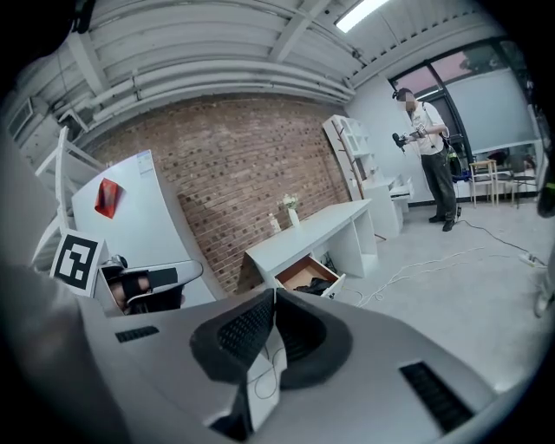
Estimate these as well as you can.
The surface at x=249, y=279 is it farther from camera than the surface at x=314, y=135? Answer yes or no. Answer: no
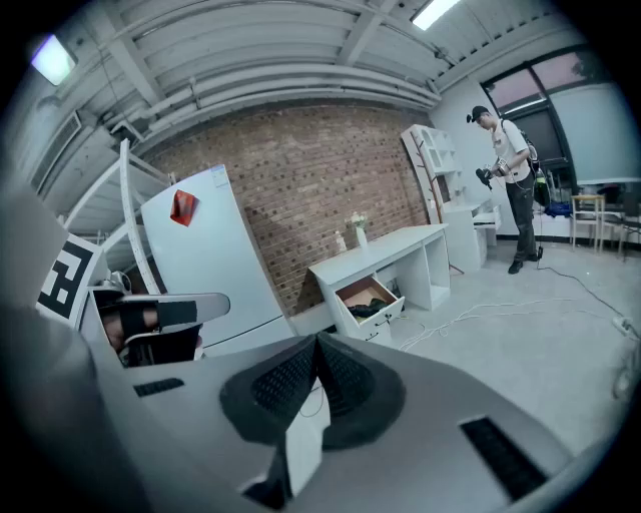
The surface at x=454, y=201 is it farther from camera than the surface at x=444, y=269? Answer yes or no. Answer: yes
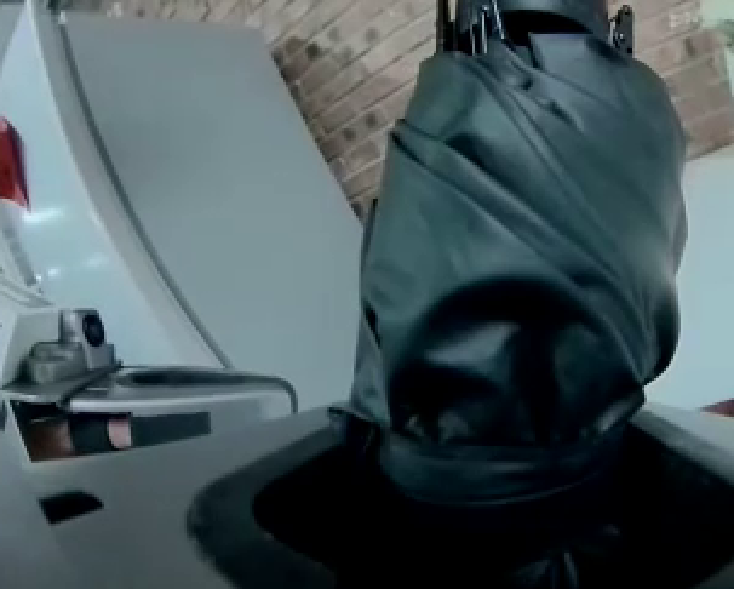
The surface at x=204, y=39 is it farther from camera than the surface at x=328, y=168? Answer yes or no. Answer: no
